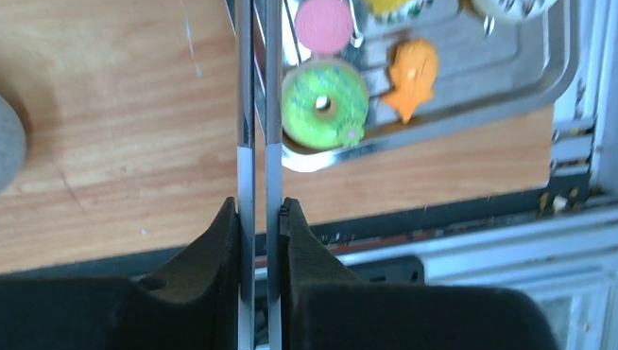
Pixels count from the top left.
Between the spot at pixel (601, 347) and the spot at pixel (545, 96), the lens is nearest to the spot at pixel (545, 96).
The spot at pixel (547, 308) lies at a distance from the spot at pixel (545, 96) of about 8.9 in.
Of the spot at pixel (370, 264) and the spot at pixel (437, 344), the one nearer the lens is the spot at pixel (437, 344).
